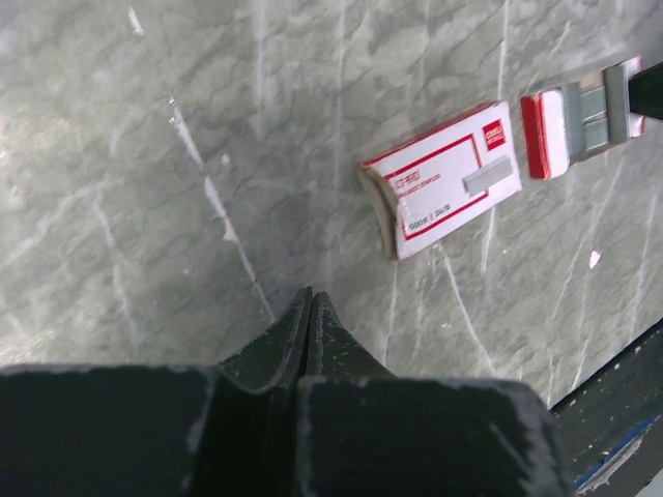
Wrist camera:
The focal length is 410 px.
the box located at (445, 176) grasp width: 4 cm
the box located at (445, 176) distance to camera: 16 cm
